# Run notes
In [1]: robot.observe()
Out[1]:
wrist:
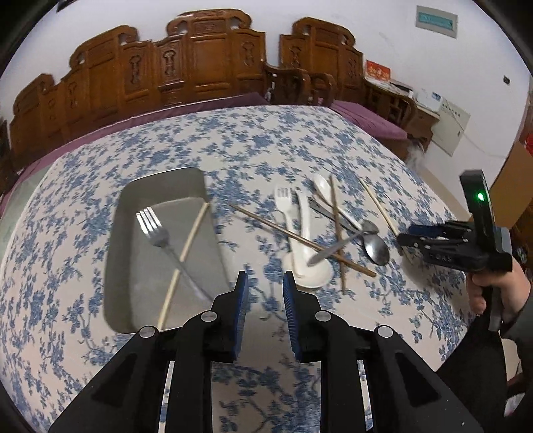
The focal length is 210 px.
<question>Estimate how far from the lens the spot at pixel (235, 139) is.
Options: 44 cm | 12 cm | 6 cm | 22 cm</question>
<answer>44 cm</answer>
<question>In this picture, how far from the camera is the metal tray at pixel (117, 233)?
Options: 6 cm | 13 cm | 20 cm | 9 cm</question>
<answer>20 cm</answer>
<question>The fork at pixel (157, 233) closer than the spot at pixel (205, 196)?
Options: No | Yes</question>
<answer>Yes</answer>
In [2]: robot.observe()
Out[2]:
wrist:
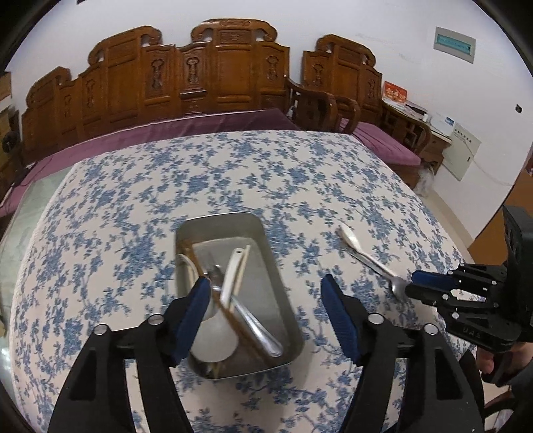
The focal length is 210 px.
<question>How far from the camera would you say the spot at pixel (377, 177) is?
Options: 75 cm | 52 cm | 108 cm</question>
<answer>52 cm</answer>
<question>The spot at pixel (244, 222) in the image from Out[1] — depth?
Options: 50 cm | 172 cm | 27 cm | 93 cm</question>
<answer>27 cm</answer>
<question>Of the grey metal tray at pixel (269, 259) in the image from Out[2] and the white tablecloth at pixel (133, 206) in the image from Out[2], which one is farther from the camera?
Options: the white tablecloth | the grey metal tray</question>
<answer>the white tablecloth</answer>
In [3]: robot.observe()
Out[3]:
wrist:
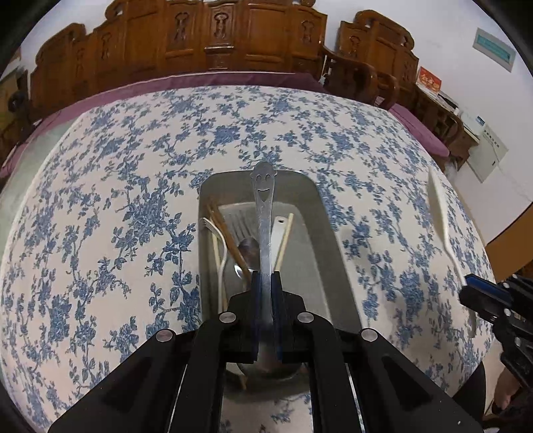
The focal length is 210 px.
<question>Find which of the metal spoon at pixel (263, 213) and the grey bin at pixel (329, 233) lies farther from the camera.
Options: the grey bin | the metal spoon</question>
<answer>the grey bin</answer>
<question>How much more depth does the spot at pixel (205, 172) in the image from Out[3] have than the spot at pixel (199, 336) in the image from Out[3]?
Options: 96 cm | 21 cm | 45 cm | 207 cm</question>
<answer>21 cm</answer>
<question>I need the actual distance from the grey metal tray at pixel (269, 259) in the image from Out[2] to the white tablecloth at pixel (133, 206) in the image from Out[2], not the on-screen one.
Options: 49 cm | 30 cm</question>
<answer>30 cm</answer>
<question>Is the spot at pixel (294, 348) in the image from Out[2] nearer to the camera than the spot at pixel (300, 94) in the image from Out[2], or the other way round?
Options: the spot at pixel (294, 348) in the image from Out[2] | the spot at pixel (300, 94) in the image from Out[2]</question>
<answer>the spot at pixel (294, 348) in the image from Out[2]</answer>
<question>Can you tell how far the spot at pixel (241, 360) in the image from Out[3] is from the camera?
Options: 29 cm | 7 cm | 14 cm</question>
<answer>7 cm</answer>
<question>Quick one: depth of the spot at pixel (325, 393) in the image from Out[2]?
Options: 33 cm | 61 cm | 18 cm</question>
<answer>18 cm</answer>
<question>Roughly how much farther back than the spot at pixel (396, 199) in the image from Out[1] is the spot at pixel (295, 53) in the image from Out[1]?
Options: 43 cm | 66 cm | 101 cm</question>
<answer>66 cm</answer>
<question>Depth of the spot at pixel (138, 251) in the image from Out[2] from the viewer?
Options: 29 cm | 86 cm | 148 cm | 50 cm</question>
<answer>29 cm</answer>
